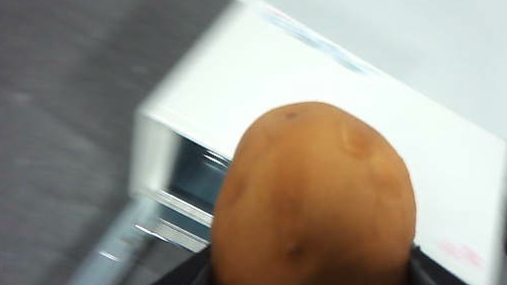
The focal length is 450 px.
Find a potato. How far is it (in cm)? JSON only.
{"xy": [313, 226], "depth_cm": 9.9}
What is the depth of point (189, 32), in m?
0.704
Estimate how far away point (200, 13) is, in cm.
73.3
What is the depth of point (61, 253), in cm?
48.8
